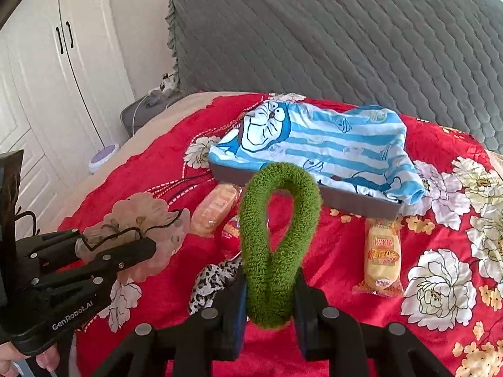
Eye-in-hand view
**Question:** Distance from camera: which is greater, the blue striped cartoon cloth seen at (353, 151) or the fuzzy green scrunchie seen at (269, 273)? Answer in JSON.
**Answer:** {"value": "blue striped cartoon cloth"}

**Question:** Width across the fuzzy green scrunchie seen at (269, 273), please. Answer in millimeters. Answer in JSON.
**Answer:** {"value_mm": 34}

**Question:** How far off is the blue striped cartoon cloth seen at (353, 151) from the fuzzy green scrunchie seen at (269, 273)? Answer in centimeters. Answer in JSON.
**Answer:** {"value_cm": 33.9}

